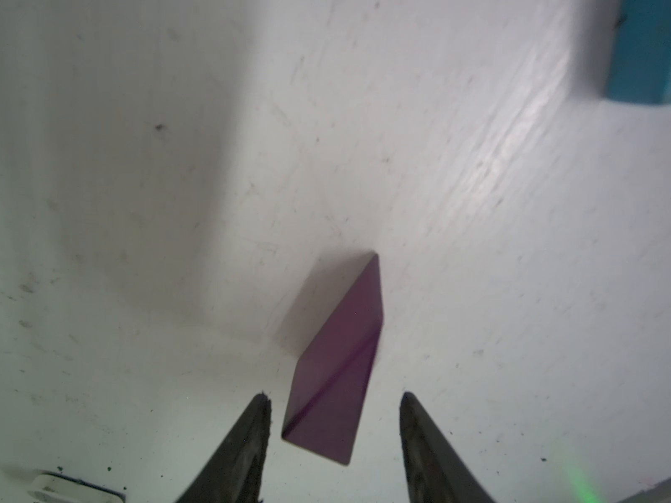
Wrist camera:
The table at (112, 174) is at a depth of three inches.
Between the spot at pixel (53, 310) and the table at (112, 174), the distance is three inches.
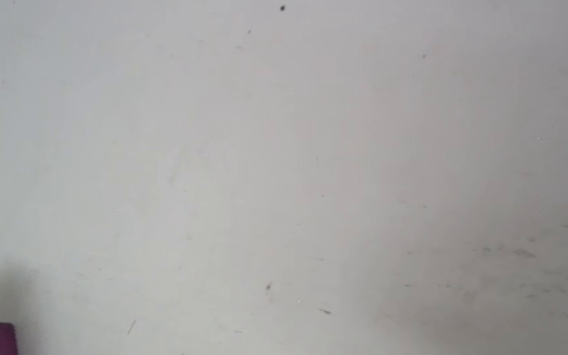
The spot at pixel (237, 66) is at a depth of eight inches.
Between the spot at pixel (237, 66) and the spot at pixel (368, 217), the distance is three inches.
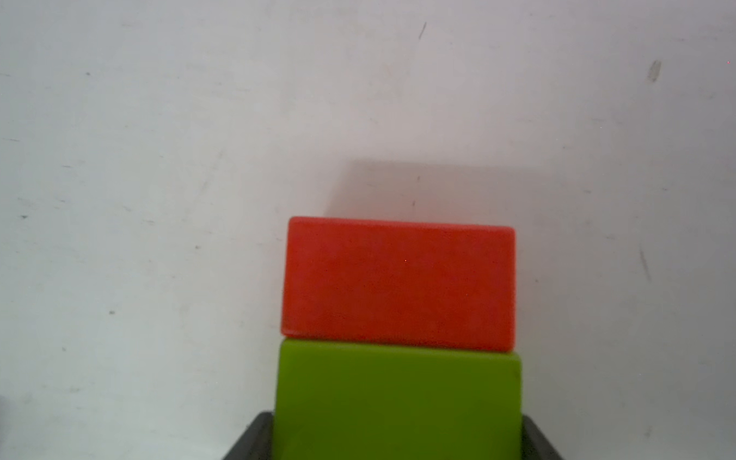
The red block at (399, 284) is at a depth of four inches.
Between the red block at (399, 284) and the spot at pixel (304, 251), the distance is one inch.
